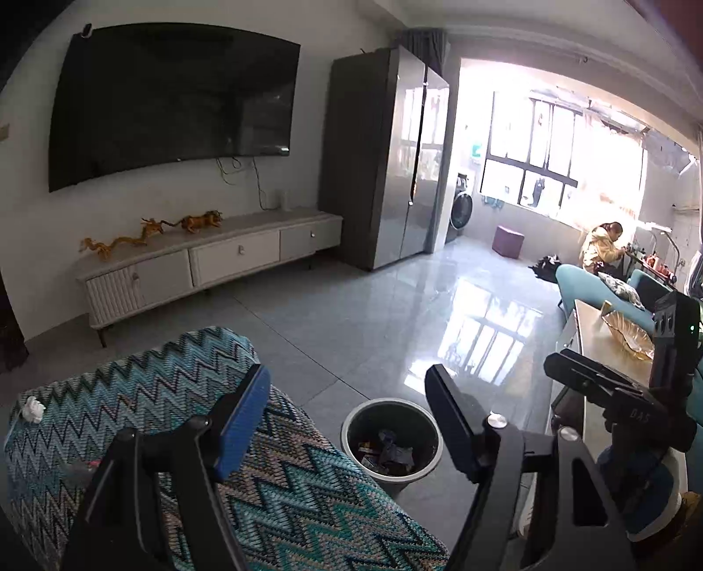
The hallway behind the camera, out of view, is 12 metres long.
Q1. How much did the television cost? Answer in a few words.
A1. Can't tell from the photo.

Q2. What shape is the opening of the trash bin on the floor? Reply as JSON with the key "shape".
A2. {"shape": "round"}

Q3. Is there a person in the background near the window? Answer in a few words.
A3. Yes, there is.

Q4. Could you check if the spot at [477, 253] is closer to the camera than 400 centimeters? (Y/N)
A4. Y

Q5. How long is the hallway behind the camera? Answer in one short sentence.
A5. The hallway is 12 metres long.

